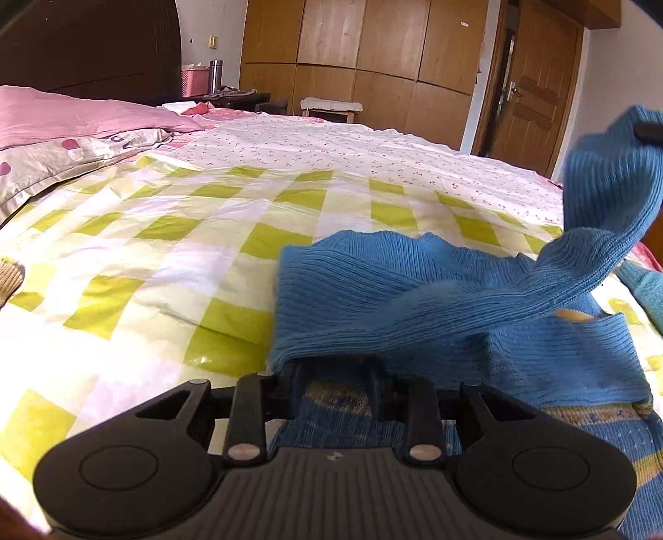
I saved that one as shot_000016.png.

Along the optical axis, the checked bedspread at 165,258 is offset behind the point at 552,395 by 7.2 cm.
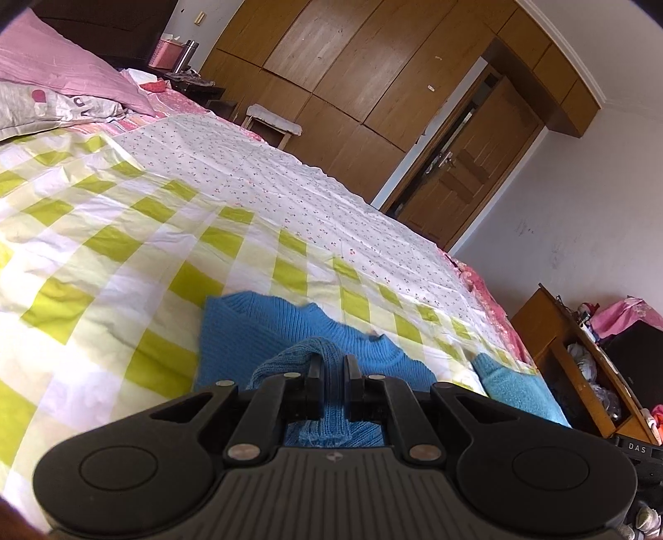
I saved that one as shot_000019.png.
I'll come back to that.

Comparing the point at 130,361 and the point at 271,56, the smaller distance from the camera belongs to the point at 130,361.
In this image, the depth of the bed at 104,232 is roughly 27.2 cm.
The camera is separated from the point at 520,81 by 198.9 cm.
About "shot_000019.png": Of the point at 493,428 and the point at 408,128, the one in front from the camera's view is the point at 493,428.
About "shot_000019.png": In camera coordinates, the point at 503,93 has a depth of 216.3 cm.
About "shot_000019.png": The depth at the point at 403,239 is 101.1 cm.
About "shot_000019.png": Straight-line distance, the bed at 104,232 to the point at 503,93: 319.0 cm.
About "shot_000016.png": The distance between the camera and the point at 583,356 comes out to 17.8 cm.
